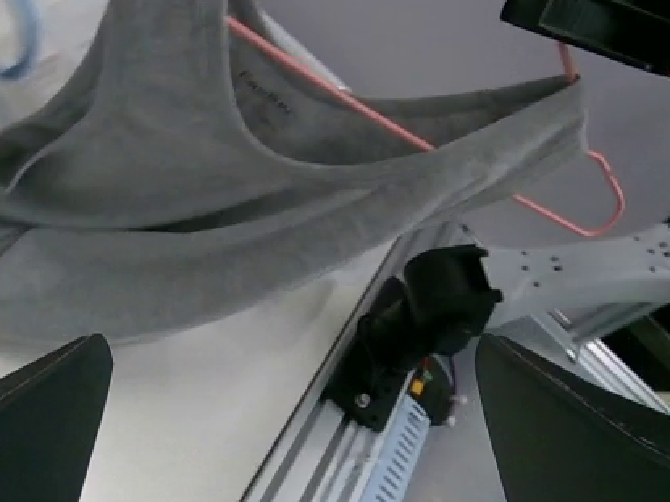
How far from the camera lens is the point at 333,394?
0.594 metres

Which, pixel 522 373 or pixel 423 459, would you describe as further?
pixel 423 459

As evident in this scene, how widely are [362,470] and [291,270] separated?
0.260 m

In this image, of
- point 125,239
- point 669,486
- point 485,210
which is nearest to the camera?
point 669,486

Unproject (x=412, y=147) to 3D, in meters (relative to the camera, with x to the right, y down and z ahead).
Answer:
(0.044, -0.059, 0.367)

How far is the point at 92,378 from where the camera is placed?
13.6cm

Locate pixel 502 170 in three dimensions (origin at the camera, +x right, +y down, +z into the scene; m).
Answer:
(0.095, -0.045, 0.367)

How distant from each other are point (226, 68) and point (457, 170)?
0.137m

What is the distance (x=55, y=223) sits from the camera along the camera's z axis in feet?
1.418

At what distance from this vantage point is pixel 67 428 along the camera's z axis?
0.120 metres

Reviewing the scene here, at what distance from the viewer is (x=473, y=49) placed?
791 millimetres

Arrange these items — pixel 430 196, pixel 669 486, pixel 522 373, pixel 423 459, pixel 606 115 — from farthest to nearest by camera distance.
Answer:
pixel 606 115 > pixel 423 459 > pixel 430 196 > pixel 522 373 > pixel 669 486

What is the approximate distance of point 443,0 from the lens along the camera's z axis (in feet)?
2.545

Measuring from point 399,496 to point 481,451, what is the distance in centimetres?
14.2

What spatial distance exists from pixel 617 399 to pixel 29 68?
631 millimetres

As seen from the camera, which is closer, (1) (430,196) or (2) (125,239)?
(1) (430,196)

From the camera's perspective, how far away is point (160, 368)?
0.505m

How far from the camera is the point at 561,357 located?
87.8cm

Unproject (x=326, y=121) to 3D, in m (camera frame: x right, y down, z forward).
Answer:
(-0.005, -0.073, 0.366)

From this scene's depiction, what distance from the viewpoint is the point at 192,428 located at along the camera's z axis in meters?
0.495

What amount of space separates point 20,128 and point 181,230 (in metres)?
0.117

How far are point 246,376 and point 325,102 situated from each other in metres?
0.284

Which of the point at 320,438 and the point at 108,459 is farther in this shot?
the point at 320,438
